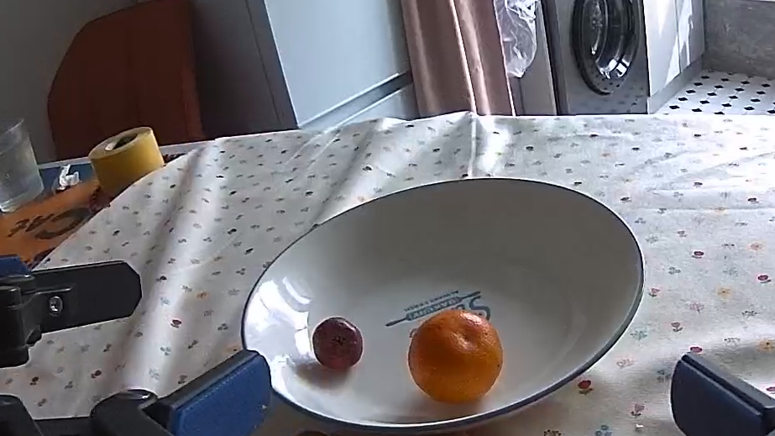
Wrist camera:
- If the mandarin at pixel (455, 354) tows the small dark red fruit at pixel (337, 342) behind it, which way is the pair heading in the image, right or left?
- right
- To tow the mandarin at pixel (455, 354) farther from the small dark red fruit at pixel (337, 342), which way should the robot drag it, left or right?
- right
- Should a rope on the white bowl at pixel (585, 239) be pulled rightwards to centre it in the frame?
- no
